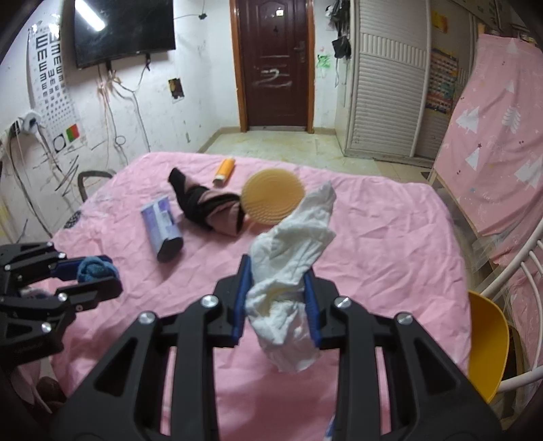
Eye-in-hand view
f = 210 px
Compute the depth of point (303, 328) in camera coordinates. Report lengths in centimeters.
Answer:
9.0 centimeters
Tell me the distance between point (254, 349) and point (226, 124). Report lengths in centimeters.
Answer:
270.8 centimeters
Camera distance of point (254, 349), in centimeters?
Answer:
12.7 centimeters
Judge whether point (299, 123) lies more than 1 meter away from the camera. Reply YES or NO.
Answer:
YES
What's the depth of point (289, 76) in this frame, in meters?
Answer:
2.004 meters
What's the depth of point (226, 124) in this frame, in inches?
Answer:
96.7 inches
